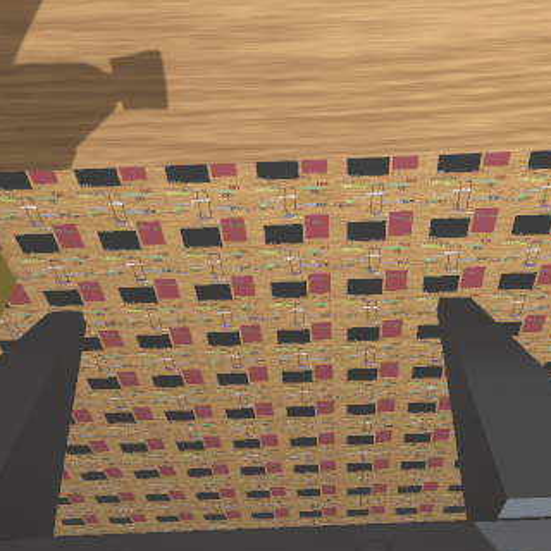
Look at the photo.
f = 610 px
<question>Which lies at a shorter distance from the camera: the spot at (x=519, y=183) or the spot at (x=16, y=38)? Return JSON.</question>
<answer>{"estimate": "spot at (x=16, y=38)"}</answer>
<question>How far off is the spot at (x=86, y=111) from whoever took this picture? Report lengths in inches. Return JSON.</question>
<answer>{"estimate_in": 16.5}</answer>
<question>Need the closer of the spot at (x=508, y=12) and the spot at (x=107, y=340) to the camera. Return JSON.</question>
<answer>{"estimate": "spot at (x=508, y=12)"}</answer>
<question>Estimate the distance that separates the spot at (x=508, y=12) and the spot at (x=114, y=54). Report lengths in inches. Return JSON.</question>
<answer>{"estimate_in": 9.7}</answer>
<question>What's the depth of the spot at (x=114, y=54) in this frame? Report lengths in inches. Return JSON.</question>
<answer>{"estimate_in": 15.2}</answer>
